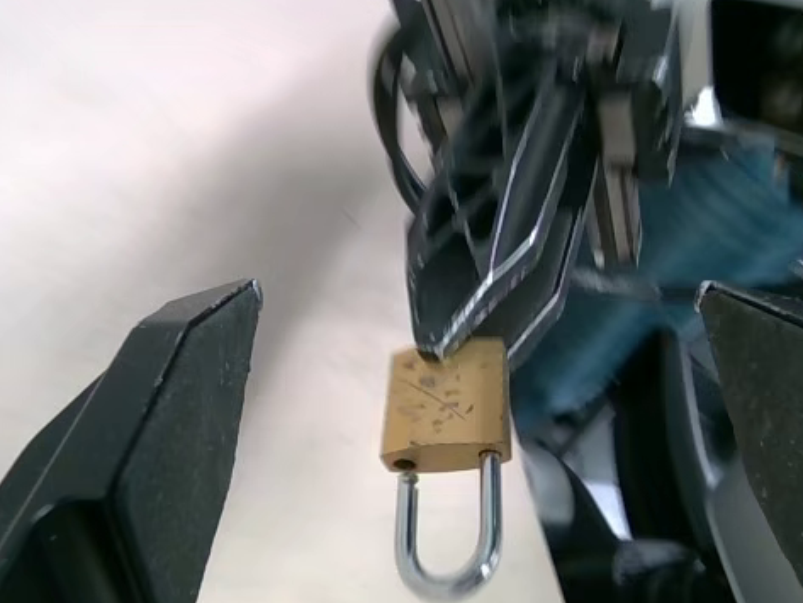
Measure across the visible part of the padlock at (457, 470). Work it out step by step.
Physical span ≈ 1.9 cm
Endpoints: (393, 470), (499, 470)
Apparent span = 499 − 393 = 106 px
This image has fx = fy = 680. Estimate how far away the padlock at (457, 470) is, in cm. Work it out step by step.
Distance from the camera = focal length × physical span / apparent span = 680 × 1.9 / 106 = 12.2 cm
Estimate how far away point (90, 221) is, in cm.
25.4
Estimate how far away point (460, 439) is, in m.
0.12
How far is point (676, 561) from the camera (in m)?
0.38
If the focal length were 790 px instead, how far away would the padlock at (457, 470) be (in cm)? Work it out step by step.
Distance from the camera = focal length × physical span / apparent span = 790 × 1.9 / 106 = 14.2 cm
